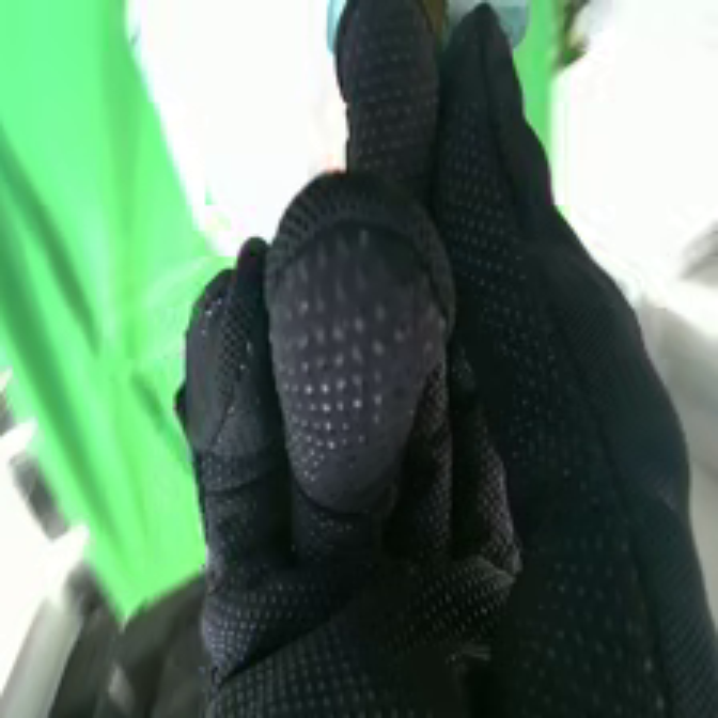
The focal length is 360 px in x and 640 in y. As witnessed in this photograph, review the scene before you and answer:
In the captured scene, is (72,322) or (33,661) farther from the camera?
(33,661)

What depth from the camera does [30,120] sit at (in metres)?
0.78

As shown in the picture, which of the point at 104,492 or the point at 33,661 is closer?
the point at 104,492

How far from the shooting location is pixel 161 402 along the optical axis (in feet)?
3.26

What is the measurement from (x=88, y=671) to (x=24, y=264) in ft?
4.99

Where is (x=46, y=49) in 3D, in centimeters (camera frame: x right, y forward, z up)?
(-67.9, 77.2, 37.0)

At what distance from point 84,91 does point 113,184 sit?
12.0cm

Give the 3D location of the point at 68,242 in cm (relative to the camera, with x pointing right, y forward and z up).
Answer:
(-68.7, 83.7, 15.0)

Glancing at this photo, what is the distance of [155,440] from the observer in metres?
1.00

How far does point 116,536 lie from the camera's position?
3.218ft

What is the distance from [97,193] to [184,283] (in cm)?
21.7

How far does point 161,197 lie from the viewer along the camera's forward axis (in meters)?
0.90

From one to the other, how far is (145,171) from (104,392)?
33.6cm

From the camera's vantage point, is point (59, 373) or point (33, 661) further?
point (33, 661)

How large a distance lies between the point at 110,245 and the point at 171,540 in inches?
20.06

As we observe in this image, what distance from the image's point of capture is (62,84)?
79.0 cm

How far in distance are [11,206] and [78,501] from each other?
0.41 metres

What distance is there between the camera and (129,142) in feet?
2.80

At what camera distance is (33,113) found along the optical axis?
0.78 meters

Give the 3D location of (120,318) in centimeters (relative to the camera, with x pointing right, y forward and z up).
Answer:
(-61.6, 91.1, 5.3)

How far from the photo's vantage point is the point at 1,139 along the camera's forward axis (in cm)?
76.5
